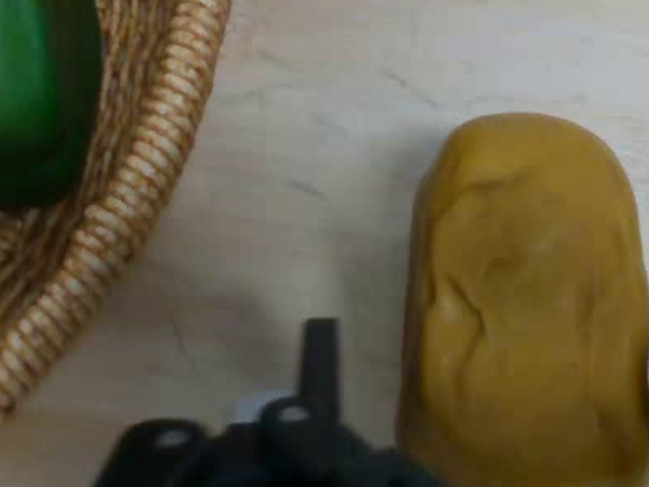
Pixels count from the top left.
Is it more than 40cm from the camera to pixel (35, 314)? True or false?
False.

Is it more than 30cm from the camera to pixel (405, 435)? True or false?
False.

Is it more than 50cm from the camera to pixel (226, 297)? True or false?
False.

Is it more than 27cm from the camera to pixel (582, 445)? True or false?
False.

